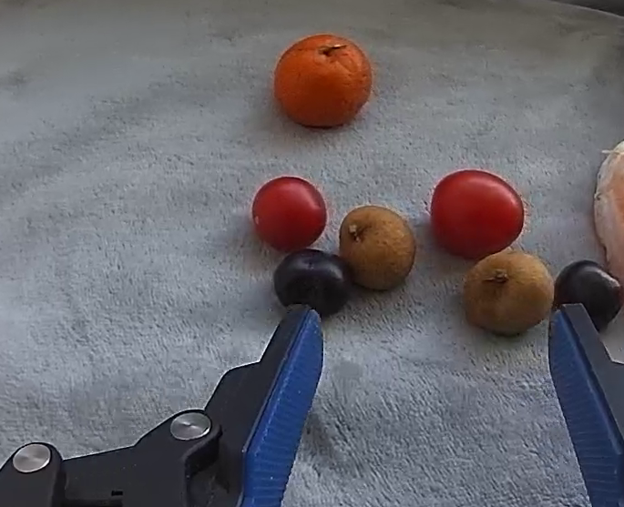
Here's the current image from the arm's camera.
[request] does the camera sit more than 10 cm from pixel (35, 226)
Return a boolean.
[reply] true
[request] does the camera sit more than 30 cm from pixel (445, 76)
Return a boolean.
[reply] false
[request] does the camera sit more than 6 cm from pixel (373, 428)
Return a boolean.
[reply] true
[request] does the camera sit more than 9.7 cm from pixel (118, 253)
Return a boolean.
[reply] true
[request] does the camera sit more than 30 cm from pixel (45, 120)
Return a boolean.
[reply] false
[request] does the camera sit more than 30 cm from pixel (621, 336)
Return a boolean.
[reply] false
